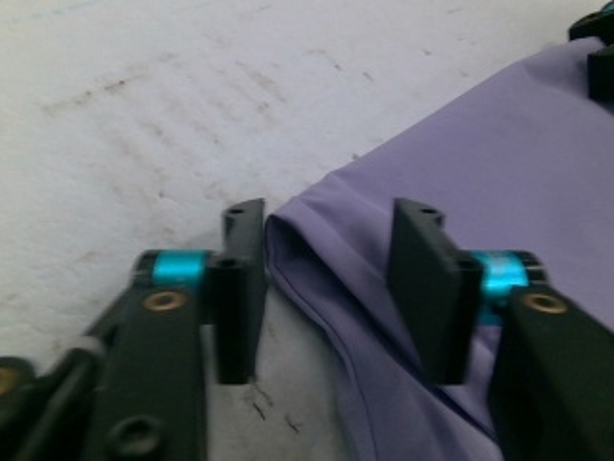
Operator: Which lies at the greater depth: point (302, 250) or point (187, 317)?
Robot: Point (302, 250).
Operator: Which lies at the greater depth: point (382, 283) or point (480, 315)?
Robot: Point (382, 283).
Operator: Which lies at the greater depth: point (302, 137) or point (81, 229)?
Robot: Point (302, 137).
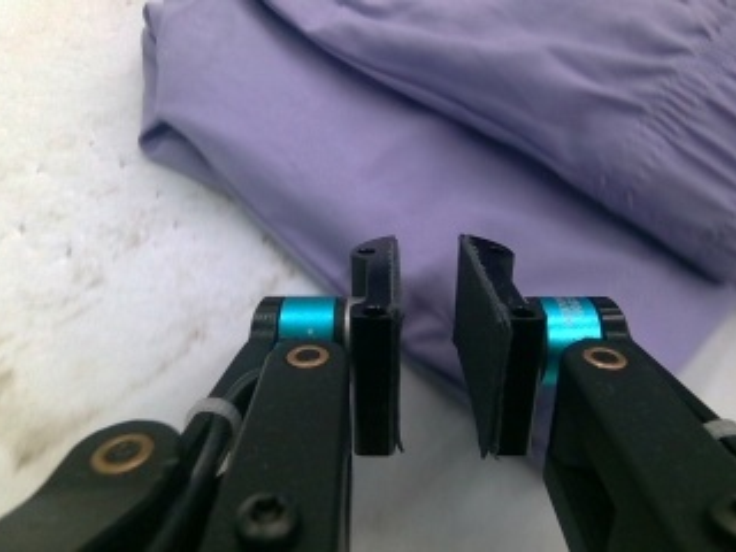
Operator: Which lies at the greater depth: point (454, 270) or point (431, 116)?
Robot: Point (431, 116).
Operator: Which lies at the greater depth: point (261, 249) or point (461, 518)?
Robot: Point (261, 249).
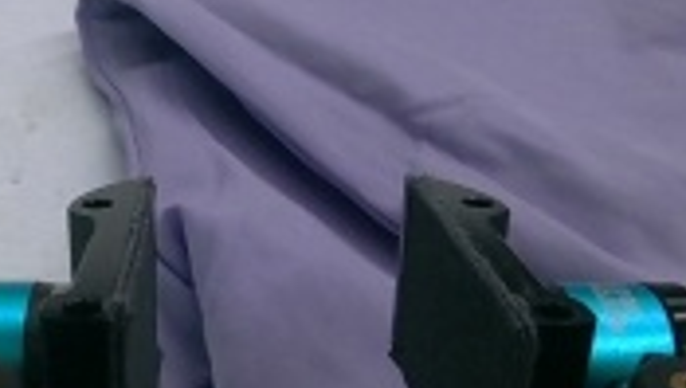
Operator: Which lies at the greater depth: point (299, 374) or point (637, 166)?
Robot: Point (637, 166).
